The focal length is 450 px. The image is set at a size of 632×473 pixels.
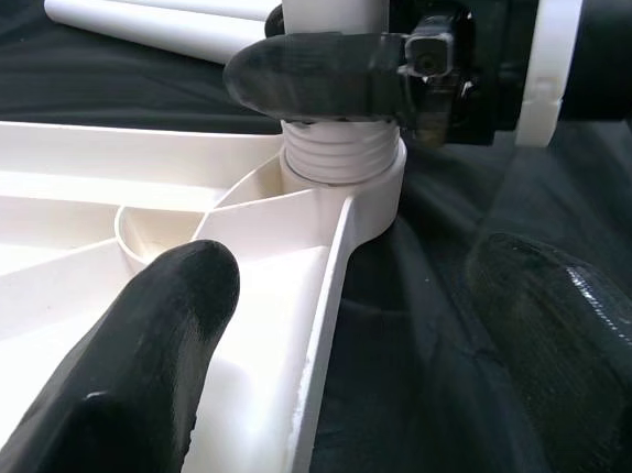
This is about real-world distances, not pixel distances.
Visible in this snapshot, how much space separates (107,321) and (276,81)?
0.10 m

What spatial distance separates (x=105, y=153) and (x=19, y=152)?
50 millimetres

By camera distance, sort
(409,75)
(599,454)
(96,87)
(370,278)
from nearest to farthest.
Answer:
(599,454) < (409,75) < (370,278) < (96,87)

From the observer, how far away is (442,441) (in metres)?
0.13

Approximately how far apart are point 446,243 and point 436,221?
0.01 meters

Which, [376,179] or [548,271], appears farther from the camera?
[376,179]

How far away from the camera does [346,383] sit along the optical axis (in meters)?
0.14

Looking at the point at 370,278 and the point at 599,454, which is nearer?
the point at 599,454

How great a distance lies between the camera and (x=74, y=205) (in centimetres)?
18.8

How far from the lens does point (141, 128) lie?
27.0cm

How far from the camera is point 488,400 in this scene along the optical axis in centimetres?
13.7

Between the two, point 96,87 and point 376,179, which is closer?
point 376,179

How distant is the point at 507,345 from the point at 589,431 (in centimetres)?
2.2

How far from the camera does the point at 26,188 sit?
0.23m

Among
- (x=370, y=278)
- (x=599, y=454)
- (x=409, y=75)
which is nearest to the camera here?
(x=599, y=454)

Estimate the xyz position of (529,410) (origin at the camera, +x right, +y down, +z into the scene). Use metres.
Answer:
(0.036, 0.029, 0.075)

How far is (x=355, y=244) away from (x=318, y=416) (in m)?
0.07

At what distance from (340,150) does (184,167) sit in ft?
0.30

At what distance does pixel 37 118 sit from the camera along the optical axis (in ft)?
0.94

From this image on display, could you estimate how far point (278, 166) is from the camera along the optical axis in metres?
0.20

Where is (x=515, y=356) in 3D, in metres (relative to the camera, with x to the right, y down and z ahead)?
(0.035, 0.021, 0.079)

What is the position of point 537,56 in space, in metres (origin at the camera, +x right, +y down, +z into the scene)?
(0.057, -0.046, 0.114)

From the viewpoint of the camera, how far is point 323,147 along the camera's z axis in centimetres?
16.4
